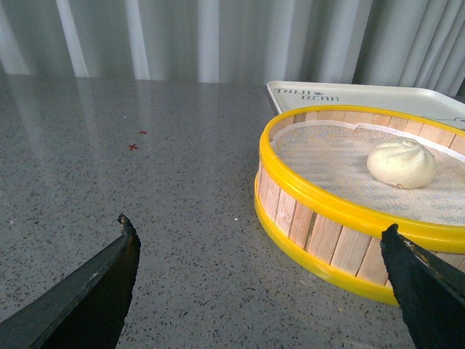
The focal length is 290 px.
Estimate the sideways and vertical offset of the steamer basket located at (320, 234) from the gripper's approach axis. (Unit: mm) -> right by 51 millimeters; down by 61 millimeters
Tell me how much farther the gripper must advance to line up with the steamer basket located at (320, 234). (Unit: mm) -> 74 millimeters
